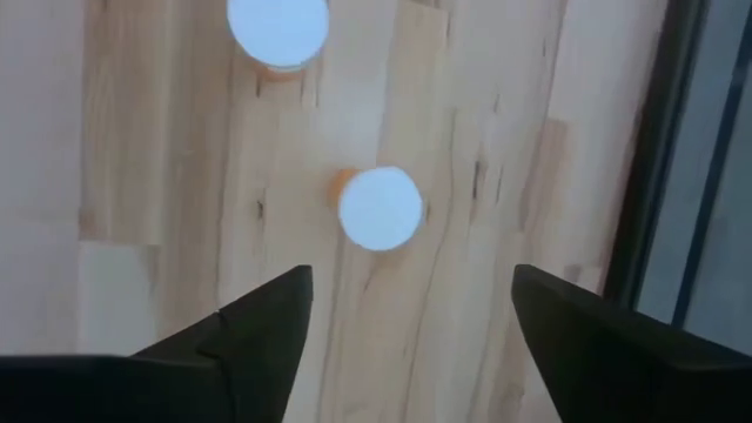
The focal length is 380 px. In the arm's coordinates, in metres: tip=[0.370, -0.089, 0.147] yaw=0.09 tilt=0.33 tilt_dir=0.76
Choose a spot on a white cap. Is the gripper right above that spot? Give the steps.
White cap: at (380, 200)
Spot straight below the gripper: (350, 222)
Gap right in the picture ≈ 0.016 m
Gap up in the picture ≈ 0.012 m
Picture right, in the arm's axes = (cos(yaw), sin(yaw)) = (cos(0.09), sin(0.09)) = (0.996, 0.090)
Picture up, in the arm's axes = (-sin(yaw), cos(yaw)) = (-0.090, 0.996)
Move = gap right × picture right + gap up × picture up = 0.016 × (0.996, 0.090) + 0.012 × (-0.090, 0.996) = (0.015, 0.013) m
Target = tip + move = (0.370, -0.089) + (0.015, 0.013) = (0.385, -0.076) m
Length of the move = √(0.015² + 0.013²) = 0.01985 m
Lined up (within 0.02 m)? 0.01985 < 0.02, so yes
